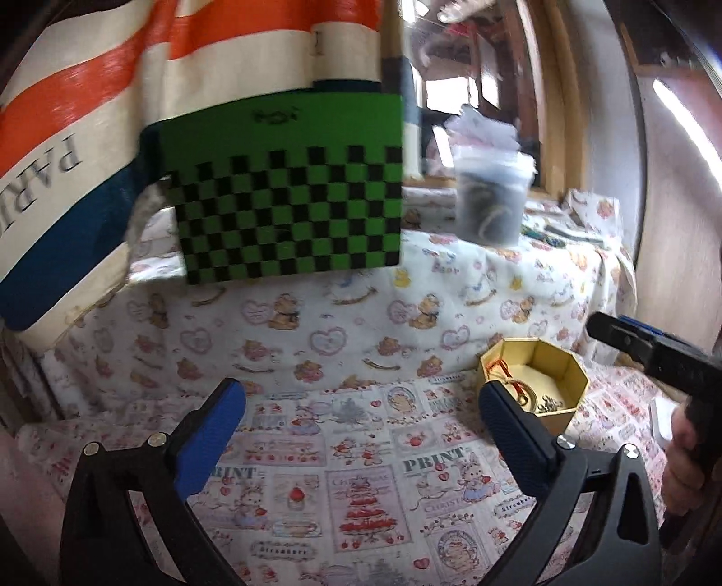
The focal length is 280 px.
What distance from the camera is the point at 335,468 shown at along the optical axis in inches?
7.67

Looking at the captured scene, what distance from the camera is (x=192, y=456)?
0.061 meters

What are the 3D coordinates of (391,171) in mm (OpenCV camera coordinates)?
(22, -90, 177)

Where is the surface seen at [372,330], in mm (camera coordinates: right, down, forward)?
(13, 27, 261)

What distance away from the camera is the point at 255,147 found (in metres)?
0.153

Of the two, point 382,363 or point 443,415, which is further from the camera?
point 382,363

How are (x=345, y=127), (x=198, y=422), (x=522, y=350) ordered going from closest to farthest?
1. (x=198, y=422)
2. (x=345, y=127)
3. (x=522, y=350)

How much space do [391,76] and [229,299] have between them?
243 mm

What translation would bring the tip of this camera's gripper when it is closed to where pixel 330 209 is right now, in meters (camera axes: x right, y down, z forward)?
(-0.019, -0.098, 0.053)

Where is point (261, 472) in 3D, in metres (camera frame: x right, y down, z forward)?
(-0.079, 0.139, 0.183)

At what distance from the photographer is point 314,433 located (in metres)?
0.228

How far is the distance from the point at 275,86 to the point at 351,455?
1.203ft

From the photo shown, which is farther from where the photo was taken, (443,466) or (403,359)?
(403,359)

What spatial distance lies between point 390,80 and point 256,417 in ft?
1.103

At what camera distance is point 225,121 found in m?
0.140

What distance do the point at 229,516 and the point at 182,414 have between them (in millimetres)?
137

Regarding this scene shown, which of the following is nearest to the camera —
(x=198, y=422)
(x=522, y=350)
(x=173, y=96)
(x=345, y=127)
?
(x=198, y=422)

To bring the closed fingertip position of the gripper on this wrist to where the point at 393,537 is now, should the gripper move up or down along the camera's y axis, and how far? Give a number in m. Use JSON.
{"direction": "down", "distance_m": 0.129}

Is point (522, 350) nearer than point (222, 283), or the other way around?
point (222, 283)

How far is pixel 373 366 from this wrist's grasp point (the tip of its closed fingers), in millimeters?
156

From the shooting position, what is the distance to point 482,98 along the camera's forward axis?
2.390 ft

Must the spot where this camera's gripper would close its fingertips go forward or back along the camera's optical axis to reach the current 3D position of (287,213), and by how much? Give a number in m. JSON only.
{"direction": "forward", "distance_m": 0.049}

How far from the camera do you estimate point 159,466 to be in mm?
50

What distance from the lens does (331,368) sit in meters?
0.273

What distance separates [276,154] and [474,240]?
0.695 ft

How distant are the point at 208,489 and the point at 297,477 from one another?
0.076m

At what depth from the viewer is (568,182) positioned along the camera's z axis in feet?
1.200
